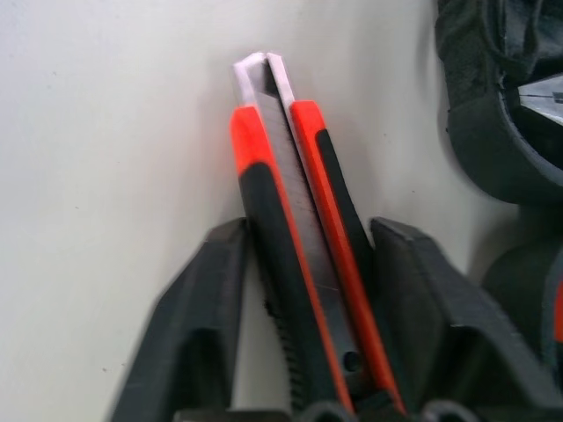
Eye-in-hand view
how far between the spot at pixel 63,257 and the orange-and-black utility knife at 299,255
0.060 m
Range to the spot at pixel 20,350?
0.081 m
Distance of the spot at pixel 513,47 from the lens?
0.104 m
Estimate depth: the orange-and-black utility knife at 299,255.
0.089 m
Compute the depth of the spot at pixel 113,207 in camera coordinates.
0.092 m
